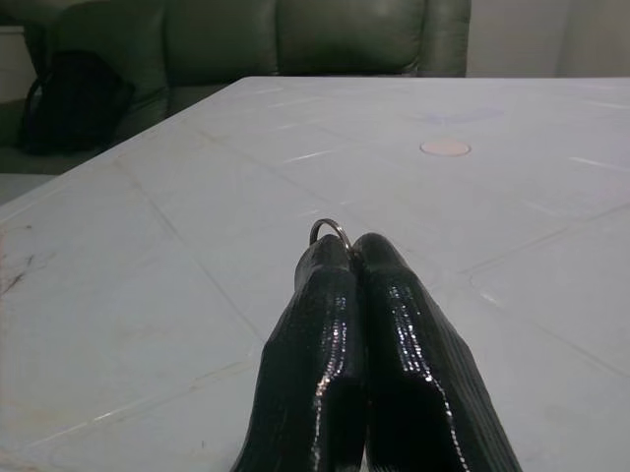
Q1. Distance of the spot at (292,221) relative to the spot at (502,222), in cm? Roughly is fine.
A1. It's about 14 cm.

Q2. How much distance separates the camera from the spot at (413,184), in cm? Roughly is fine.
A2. The depth is 33 cm.

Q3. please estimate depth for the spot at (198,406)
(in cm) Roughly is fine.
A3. Estimated at 16 cm.

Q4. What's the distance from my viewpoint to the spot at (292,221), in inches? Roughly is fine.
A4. 11 in or so.

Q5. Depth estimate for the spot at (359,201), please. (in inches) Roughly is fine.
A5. Somewhere near 12 in.

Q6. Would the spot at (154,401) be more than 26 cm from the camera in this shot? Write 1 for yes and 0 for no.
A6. 0

